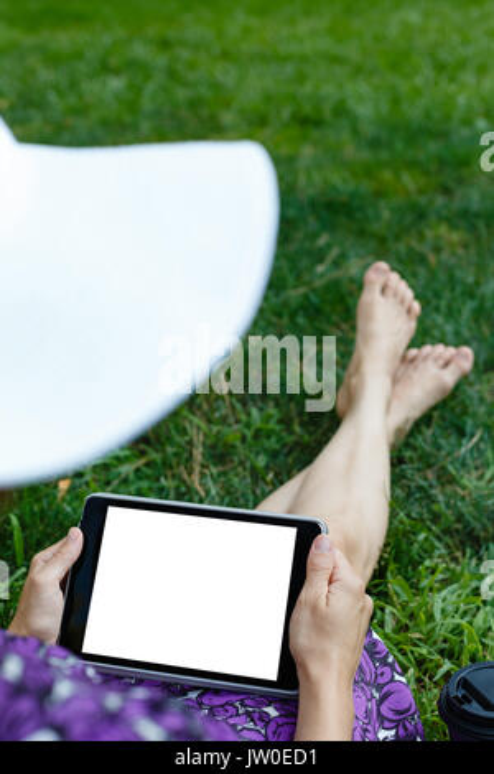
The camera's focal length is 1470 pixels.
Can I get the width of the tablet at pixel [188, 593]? 0.19 meters
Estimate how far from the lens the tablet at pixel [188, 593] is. 1.23 meters
